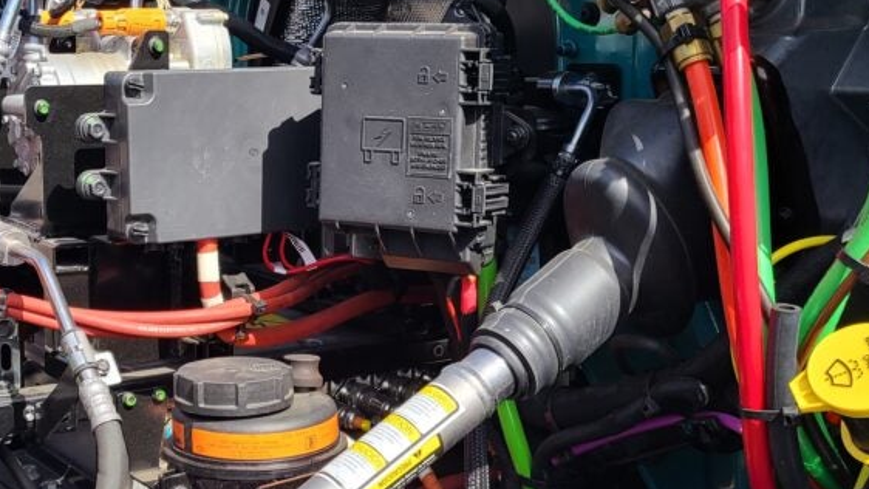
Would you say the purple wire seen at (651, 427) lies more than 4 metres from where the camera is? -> No.
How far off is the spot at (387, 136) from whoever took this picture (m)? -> 1.61
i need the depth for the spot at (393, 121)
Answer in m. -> 1.61
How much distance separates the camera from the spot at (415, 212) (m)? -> 1.60
